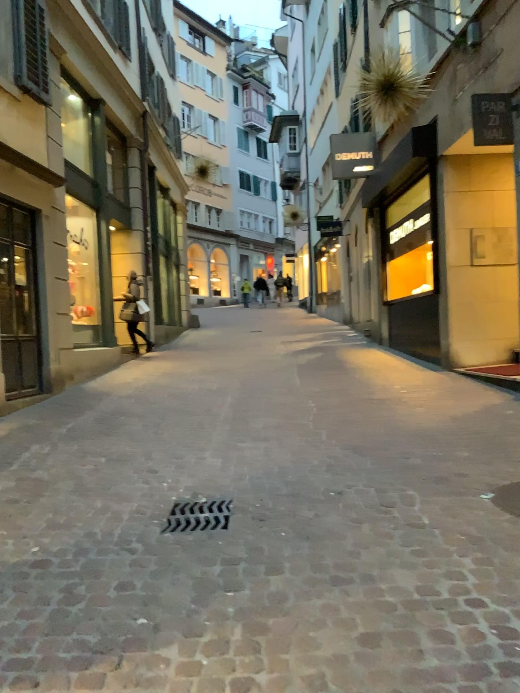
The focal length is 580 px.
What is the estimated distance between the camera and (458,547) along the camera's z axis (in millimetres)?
2732

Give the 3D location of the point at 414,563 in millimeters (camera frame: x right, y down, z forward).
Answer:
(700, 1010, 2598)

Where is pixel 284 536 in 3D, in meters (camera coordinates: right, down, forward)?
(0.13, 1.01, 2.94)

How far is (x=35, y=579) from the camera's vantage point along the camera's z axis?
260 cm

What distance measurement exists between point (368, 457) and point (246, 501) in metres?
1.12

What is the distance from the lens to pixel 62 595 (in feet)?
8.02

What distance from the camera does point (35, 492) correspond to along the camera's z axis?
372 cm

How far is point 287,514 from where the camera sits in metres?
3.22

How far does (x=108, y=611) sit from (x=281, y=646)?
2.39ft

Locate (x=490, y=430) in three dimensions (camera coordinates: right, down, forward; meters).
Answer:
(1.83, 0.73, 4.57)

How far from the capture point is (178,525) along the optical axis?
3.13 metres

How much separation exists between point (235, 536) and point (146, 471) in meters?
1.29

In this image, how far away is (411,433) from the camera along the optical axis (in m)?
4.69

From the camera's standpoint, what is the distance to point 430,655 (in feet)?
6.45

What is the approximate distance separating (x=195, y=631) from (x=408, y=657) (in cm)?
78

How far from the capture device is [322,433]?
488 cm
